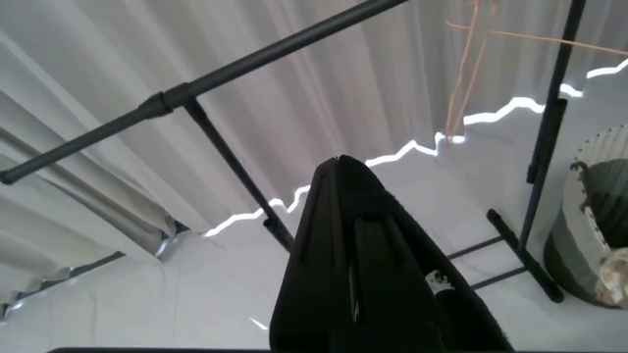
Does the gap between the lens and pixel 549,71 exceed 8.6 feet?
No
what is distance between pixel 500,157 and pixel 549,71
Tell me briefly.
Between pixel 500,157 and pixel 549,71, the distance is 1.5 feet.
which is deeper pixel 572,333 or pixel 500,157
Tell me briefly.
Seen from the camera, of pixel 572,333 and pixel 500,157 the further one is pixel 500,157.
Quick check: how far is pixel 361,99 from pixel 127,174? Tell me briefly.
The vector from pixel 361,99 to pixel 127,174 has a length of 3.7 feet.
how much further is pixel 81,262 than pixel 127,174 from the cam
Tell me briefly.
The additional distance from the camera to pixel 81,262, beyond pixel 127,174, is 1.3 feet.
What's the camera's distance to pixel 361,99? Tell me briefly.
Pixel 361,99 has a depth from the camera of 4.7 feet.
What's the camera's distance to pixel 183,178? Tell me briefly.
The range from the camera to pixel 183,178 is 5.2 feet.
